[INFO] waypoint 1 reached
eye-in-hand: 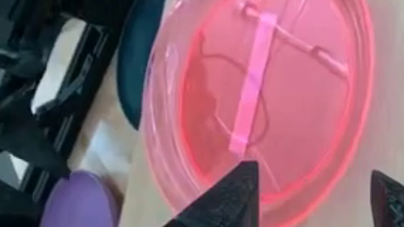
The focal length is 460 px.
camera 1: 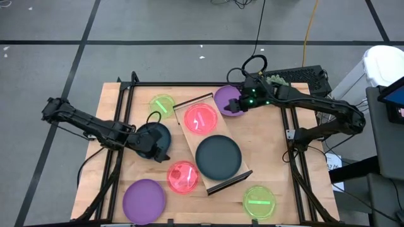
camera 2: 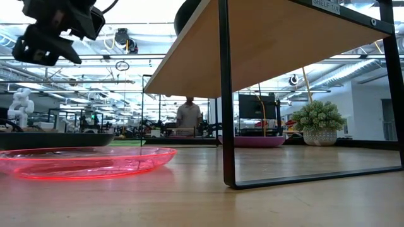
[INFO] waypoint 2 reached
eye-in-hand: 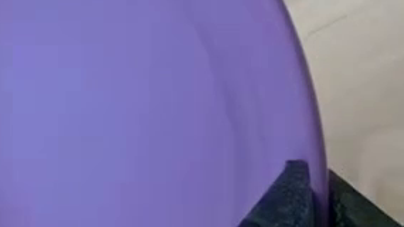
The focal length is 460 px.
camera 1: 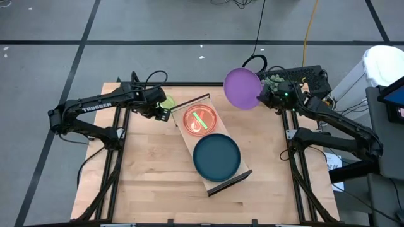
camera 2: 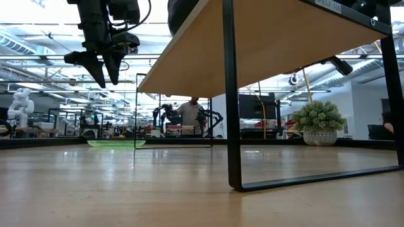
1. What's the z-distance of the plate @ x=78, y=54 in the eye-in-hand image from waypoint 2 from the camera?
About 16.1 cm.
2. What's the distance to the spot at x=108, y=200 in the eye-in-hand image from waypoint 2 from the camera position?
About 16.2 cm.
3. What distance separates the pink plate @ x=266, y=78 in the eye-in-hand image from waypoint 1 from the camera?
About 23.5 cm.
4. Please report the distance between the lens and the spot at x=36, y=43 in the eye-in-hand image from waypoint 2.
About 16.9 cm.
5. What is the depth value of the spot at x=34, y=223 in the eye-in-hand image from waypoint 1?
About 74.9 cm.
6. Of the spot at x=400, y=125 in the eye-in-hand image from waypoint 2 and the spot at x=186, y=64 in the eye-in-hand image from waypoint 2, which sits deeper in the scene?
The spot at x=400, y=125 in the eye-in-hand image from waypoint 2.
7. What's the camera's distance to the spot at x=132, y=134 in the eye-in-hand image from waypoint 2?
About 15.4 cm.
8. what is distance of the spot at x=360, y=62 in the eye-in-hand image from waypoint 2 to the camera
About 32.6 cm.
